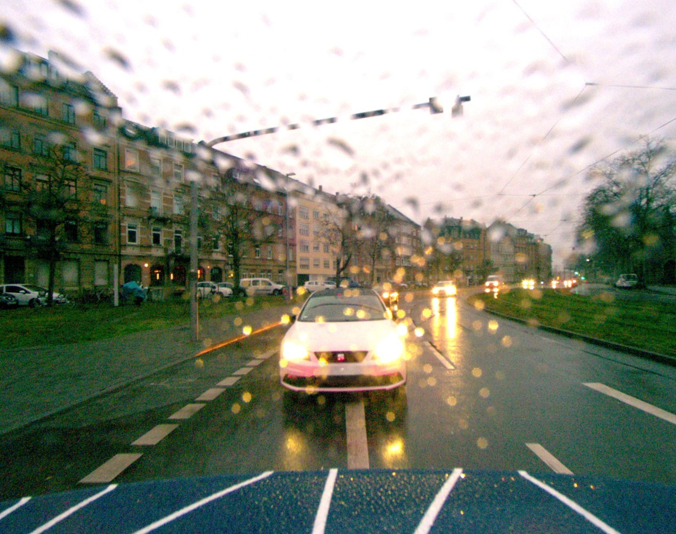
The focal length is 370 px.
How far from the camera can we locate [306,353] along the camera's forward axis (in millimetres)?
4765

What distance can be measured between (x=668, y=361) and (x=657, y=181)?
154 ft

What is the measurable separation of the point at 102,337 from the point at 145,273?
29670mm

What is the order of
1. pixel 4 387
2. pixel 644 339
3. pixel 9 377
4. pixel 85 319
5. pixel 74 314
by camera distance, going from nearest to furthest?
1. pixel 4 387
2. pixel 9 377
3. pixel 644 339
4. pixel 85 319
5. pixel 74 314

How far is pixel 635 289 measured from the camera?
40.0m

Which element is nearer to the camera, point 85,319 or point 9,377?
point 9,377

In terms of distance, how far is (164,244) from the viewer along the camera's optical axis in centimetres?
3958

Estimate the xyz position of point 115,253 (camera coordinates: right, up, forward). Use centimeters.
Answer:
(-2142, 125, 3515)

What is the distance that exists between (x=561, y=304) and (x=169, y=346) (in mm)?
20148

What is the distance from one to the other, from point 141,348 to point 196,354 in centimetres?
169

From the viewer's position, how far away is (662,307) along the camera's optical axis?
58.1 ft

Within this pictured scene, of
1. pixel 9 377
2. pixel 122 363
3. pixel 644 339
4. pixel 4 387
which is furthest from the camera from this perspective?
pixel 644 339

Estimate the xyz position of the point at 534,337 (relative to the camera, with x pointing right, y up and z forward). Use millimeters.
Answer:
(5373, -1961, 10077)

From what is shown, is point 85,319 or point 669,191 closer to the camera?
point 85,319

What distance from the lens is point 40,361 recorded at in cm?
748

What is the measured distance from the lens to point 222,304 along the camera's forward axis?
24.0 metres

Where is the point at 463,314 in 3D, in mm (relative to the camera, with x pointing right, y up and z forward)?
(5897, -2240, 17279)

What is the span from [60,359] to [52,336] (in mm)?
4211

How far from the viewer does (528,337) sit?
10.1 meters

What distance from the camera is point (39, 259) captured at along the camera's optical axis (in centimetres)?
3047

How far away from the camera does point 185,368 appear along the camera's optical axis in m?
7.58

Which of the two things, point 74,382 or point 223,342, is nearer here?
point 74,382

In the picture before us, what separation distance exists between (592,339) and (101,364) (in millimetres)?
11005
